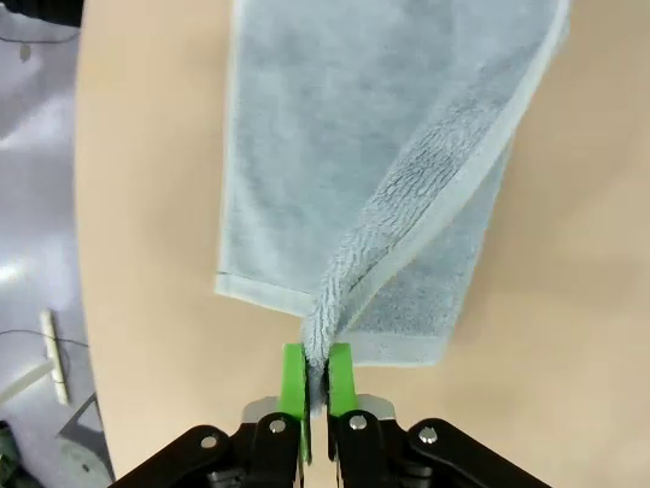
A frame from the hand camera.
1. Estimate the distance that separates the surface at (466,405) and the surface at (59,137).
166.0 centimeters
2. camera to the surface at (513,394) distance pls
26.9 centimeters
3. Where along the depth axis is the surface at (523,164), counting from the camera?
23.3 centimeters
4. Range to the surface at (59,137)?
141.2 centimeters
